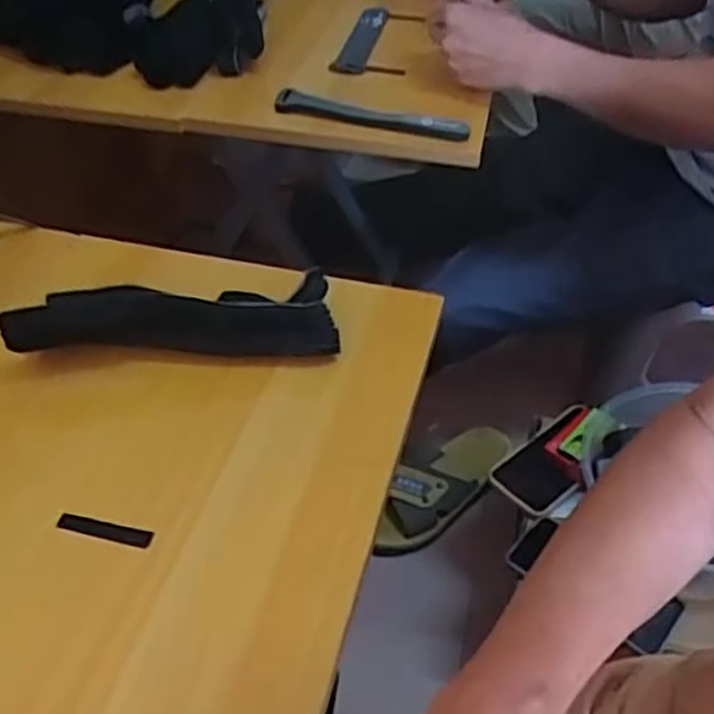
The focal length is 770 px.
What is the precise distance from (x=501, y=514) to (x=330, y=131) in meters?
0.528

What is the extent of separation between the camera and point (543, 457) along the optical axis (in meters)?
0.849

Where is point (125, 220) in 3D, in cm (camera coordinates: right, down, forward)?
(-41.1, -24.2, 138.7)

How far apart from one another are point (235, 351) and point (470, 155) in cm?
35.2

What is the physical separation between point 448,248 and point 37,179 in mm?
723

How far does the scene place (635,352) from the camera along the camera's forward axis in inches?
38.67

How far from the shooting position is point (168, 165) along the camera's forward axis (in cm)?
123.2

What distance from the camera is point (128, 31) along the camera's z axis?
2.735 feet

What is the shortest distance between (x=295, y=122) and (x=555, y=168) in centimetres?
67.3

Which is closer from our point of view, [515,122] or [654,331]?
[654,331]

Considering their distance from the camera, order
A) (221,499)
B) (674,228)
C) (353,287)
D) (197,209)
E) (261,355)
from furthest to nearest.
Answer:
(197,209)
(674,228)
(353,287)
(261,355)
(221,499)

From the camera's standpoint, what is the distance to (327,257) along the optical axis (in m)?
1.412

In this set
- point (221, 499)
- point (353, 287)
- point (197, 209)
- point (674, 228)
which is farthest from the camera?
point (197, 209)

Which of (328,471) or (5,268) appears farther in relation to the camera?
(5,268)

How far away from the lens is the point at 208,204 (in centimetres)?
135.7

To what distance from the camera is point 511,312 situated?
2.831ft

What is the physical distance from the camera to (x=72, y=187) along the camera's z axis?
1292 mm

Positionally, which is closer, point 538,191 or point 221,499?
point 221,499

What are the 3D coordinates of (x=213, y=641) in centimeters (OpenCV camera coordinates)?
(-6.8, 13.6, 36.8)

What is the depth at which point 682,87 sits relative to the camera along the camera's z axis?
0.659 meters

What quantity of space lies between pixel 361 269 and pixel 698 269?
70.8 centimetres

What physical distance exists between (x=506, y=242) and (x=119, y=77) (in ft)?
1.516

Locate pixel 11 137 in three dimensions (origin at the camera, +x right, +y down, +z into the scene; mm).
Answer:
(-514, -327, 1172)
